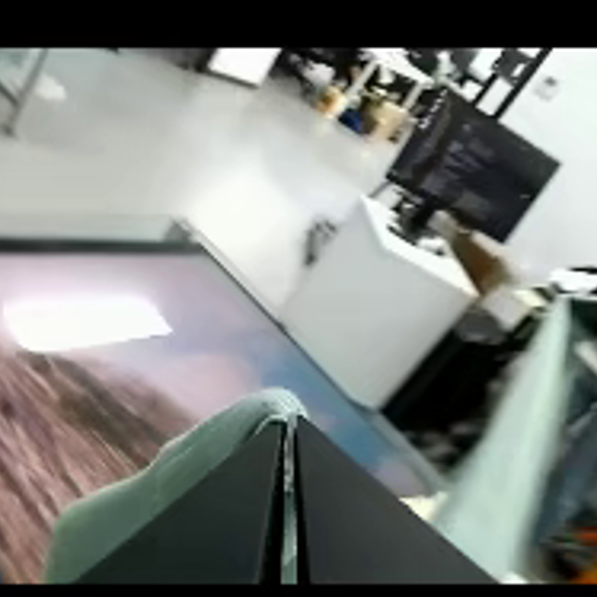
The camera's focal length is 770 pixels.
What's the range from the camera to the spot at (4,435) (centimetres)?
87.0

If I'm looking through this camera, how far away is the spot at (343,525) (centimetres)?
11.9

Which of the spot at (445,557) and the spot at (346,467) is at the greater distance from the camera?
spot at (346,467)

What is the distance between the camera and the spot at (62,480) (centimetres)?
86.4

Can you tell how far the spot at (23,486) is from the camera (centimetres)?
14.1

